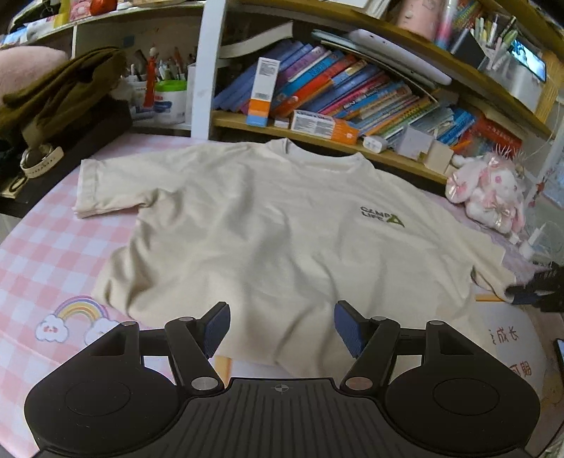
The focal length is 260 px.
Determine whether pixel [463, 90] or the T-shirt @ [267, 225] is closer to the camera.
the T-shirt @ [267, 225]
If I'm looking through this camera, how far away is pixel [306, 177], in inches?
17.6 in
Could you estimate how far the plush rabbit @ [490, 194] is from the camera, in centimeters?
46.6 cm
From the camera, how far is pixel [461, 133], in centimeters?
53.0 cm
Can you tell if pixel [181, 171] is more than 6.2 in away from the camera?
yes
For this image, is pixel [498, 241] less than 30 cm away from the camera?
no
